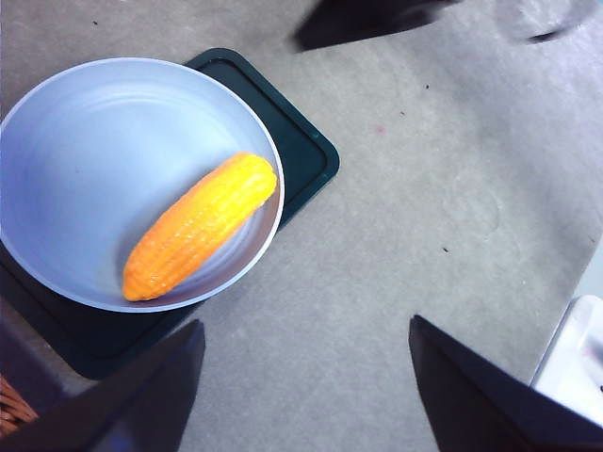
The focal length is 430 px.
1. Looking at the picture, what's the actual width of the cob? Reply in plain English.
My estimate is 0.045 meters.
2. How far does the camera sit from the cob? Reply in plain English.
The depth is 0.293 meters.
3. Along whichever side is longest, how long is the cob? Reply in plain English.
0.136 meters end to end.
